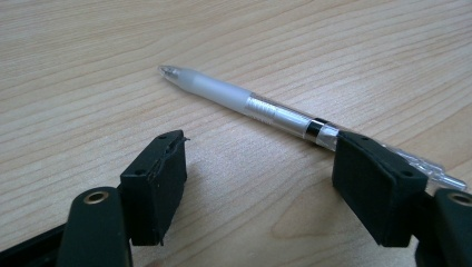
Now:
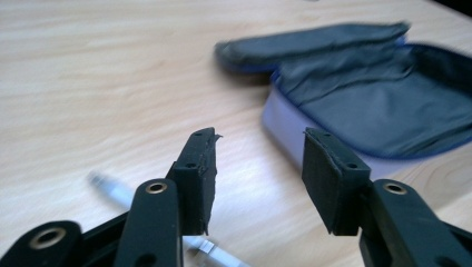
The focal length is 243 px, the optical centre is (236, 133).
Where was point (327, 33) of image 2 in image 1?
out of view
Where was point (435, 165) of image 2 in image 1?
out of view
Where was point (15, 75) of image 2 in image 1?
out of view
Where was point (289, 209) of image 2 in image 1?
[406, 102]
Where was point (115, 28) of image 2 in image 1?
out of view
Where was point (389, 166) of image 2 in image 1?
out of view
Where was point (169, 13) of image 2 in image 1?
out of view
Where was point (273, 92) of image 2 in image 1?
out of view
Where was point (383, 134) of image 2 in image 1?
out of view
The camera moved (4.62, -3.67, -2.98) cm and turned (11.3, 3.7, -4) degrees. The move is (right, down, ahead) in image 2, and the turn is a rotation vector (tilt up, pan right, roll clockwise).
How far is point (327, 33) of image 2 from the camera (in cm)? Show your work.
In image 1: out of view, so can't triangulate
Depth ≈ 28.7 cm
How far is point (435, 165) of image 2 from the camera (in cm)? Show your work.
In image 1: out of view, so can't triangulate
Depth ≈ 20.1 cm
